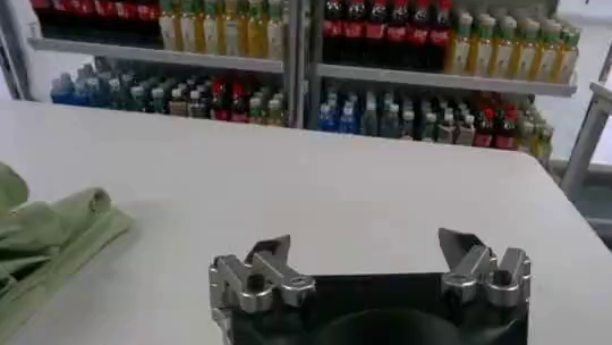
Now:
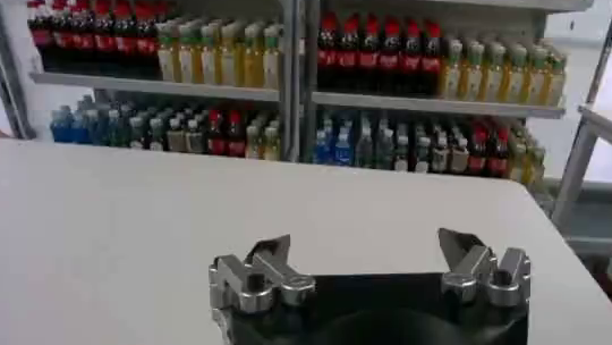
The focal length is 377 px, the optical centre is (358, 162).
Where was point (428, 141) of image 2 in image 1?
[435, 117]
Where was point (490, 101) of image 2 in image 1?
[498, 77]
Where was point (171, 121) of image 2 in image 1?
[173, 92]
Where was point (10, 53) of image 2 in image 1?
[9, 18]
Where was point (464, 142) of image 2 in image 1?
[470, 119]
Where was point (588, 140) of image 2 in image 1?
[599, 119]
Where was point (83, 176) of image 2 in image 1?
[80, 138]
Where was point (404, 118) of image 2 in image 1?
[409, 93]
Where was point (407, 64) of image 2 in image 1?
[415, 36]
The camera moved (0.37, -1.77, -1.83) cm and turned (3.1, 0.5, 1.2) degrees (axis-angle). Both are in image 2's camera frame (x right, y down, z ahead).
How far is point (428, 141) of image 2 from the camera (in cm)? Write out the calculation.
In image 1: (435, 117)
Lens distortion: small
With the camera's turn undone = (435, 117) rotated by (-3.1, -0.5, -1.2) degrees = (430, 136)
Parallax in y = 136 - 141 = -5 px, too small to triangulate
Estimated depth ~ 135.9 cm
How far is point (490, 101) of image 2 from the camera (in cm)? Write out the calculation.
In image 1: (498, 77)
Lens distortion: small
With the camera's turn undone = (498, 77) rotated by (-3.1, -0.5, -1.2) degrees = (491, 96)
Parallax in y = 96 - 101 = -5 px, too small to triangulate
Estimated depth ~ 130.7 cm
